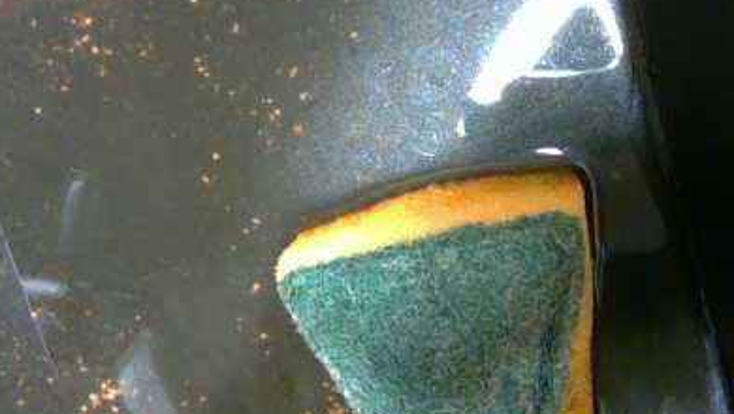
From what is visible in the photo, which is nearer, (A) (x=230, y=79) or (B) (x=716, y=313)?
(B) (x=716, y=313)

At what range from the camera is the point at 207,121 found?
13.4cm

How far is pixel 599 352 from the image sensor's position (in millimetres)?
117

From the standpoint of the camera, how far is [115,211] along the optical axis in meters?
0.14

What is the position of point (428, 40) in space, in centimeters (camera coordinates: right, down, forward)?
(1.2, -3.2, 12.0)

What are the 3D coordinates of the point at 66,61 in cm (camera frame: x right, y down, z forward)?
(-6.5, -3.1, 14.1)

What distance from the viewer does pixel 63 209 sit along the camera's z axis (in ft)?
0.48

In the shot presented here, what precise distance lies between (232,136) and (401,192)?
38mm

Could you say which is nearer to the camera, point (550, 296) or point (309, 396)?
point (550, 296)

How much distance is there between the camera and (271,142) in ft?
0.43

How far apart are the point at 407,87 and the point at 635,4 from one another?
0.148ft

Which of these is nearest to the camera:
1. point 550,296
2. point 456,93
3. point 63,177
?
point 550,296

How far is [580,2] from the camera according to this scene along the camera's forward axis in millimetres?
112

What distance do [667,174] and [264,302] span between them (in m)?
0.09

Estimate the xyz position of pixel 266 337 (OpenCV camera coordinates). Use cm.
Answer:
(-2.2, 2.9, 13.6)

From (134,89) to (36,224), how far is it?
40 mm

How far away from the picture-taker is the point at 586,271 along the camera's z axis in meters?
0.09

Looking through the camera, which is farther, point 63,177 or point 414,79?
point 63,177

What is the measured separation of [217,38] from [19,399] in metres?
0.10

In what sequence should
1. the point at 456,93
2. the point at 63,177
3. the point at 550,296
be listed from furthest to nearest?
the point at 63,177, the point at 456,93, the point at 550,296

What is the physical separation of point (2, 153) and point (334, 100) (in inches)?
3.11

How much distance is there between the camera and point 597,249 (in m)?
0.12

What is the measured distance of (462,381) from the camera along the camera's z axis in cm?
9.5
